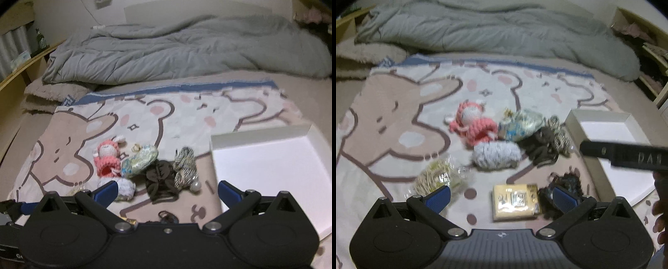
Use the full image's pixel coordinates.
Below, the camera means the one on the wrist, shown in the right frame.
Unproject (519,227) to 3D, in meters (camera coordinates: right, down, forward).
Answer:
(0.028, 0.123, 0.227)

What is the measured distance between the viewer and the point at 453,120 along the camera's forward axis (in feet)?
1.024

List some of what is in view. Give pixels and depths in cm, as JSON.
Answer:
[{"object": "cartoon-bear printed blanket", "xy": [398, 108], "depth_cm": 32.4}, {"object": "pink crocheted doll", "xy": [473, 126], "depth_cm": 26.7}, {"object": "flat yellow wrapped packet", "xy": [515, 202], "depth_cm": 22.6}, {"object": "shallow white cardboard box", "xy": [612, 128], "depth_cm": 41.1}]

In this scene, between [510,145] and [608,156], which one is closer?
[608,156]

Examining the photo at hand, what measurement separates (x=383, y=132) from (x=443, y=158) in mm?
172

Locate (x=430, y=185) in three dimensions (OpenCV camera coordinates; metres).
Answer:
(-0.110, 0.052, 0.216)

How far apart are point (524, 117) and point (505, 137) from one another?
2.09 inches

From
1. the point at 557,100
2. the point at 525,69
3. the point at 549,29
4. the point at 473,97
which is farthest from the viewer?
the point at 549,29

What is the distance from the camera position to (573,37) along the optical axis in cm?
63.0

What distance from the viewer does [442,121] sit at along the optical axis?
321 mm

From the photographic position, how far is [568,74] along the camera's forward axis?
53.9 cm

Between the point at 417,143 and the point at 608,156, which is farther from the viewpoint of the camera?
the point at 417,143

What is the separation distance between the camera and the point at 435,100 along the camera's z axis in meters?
0.352

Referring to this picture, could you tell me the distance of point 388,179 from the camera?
22.8 centimetres

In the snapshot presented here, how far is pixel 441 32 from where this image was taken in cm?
45.1

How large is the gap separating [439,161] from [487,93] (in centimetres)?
23.4

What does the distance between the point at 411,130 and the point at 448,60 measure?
0.299m

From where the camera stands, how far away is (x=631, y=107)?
57.2 cm
